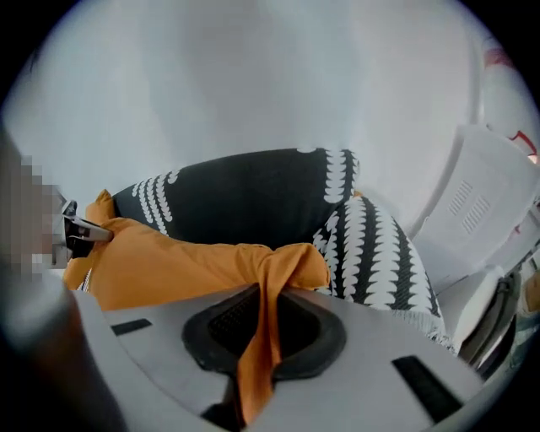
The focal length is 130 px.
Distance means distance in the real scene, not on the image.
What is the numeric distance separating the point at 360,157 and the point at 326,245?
25.5 cm

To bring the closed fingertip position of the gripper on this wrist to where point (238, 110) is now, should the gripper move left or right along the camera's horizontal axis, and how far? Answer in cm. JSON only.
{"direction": "left", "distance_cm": 6.5}

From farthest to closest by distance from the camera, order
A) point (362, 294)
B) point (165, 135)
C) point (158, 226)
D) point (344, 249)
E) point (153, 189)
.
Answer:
point (158, 226) > point (153, 189) > point (165, 135) > point (344, 249) > point (362, 294)

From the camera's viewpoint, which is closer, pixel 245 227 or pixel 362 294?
pixel 362 294

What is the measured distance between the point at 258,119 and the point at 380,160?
1.120 ft

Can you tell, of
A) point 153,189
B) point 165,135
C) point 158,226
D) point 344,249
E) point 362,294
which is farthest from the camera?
point 158,226

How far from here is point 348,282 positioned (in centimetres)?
19.0

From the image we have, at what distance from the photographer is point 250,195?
31.3 cm

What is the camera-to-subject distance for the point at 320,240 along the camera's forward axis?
0.32 meters

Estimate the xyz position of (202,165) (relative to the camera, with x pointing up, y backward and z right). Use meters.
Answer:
(0.155, -0.315, -0.184)

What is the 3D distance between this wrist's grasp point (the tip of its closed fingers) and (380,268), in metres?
0.19

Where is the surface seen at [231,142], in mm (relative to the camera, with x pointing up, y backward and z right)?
(210, -299, -97)

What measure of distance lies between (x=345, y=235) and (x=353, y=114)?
28.3 centimetres

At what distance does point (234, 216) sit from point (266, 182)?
129 millimetres

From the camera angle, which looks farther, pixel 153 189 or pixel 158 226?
pixel 158 226

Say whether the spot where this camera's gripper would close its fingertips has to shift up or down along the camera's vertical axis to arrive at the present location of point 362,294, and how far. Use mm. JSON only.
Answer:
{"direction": "down", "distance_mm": 59}

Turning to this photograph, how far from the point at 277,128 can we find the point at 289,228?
253 millimetres

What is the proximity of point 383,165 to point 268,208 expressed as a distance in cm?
35.4

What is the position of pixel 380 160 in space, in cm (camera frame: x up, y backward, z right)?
(17.0, -26.8, 31.3)

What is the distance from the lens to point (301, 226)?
327mm

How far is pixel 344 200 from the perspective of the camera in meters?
0.27

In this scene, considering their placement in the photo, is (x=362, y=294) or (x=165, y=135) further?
(x=165, y=135)

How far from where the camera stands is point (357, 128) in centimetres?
23.2

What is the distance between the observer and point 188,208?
0.36 metres

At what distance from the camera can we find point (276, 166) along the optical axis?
280 millimetres

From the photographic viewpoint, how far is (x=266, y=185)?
0.976ft

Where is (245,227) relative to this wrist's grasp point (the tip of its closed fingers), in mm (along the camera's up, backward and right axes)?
(37, -251, -59)
